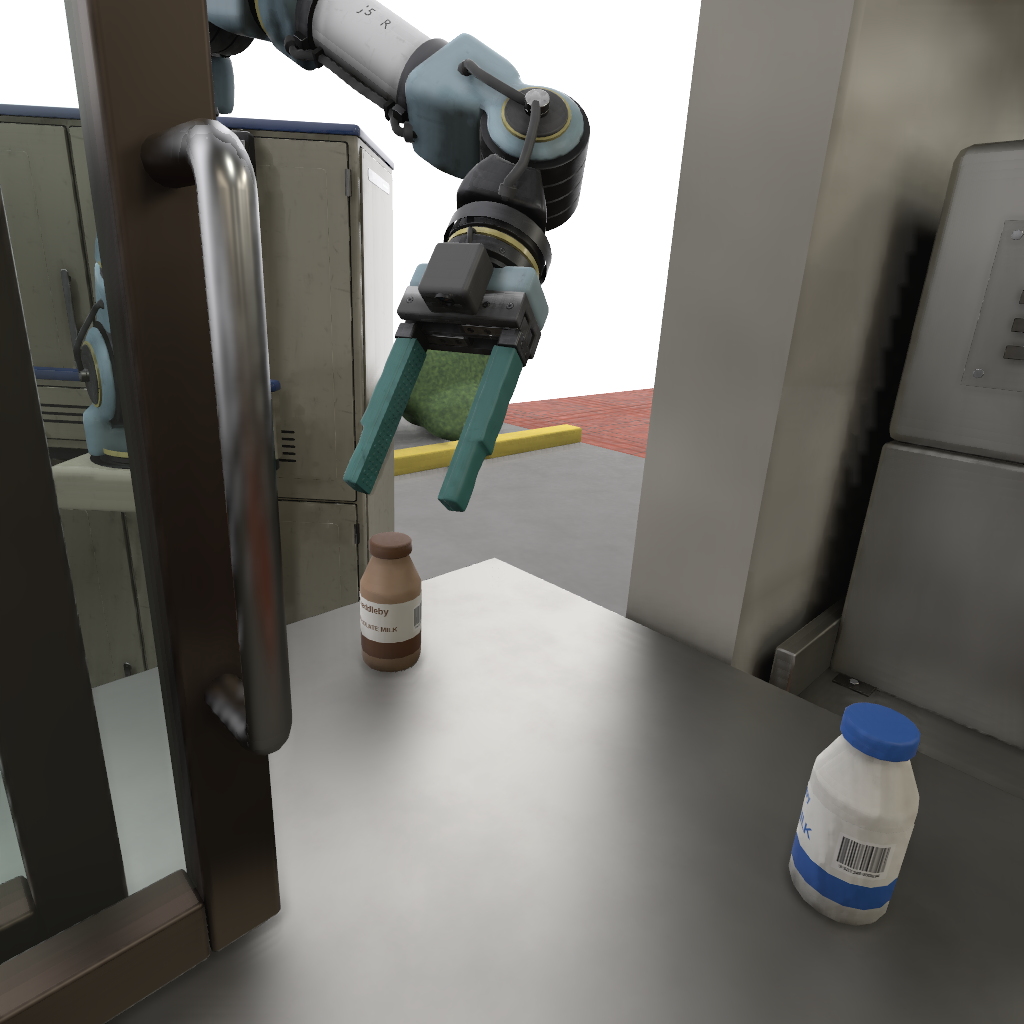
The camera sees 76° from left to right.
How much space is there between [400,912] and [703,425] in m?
0.44

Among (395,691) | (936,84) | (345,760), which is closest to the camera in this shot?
(345,760)

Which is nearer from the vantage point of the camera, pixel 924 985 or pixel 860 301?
pixel 924 985

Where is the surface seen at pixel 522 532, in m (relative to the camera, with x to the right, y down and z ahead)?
(0.058, 0.113, 3.596)

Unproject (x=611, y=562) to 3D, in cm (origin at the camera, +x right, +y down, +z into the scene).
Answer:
(49.9, 25.3, 325.9)

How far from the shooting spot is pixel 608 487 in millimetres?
4531

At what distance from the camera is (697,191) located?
1.775 feet

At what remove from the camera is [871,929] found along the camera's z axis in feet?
1.15

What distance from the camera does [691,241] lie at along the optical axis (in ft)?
1.81

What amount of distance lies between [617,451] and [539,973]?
5405 millimetres

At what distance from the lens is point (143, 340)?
0.718ft

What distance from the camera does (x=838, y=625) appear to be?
2.230ft

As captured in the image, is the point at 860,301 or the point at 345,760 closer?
the point at 345,760

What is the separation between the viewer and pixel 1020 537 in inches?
21.72

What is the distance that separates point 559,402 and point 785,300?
7557 mm

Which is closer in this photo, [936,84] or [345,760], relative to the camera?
[345,760]

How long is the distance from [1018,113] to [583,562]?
8.448 feet

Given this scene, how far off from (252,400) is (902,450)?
600 millimetres

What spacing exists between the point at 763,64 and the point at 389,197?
28.02 inches

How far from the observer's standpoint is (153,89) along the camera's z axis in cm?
20.2

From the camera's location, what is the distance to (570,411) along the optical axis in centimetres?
739.6

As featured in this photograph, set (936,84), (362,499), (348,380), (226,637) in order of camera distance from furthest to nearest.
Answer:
1. (362,499)
2. (348,380)
3. (936,84)
4. (226,637)

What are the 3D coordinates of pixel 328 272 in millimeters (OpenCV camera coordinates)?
(-253, -330, 895)
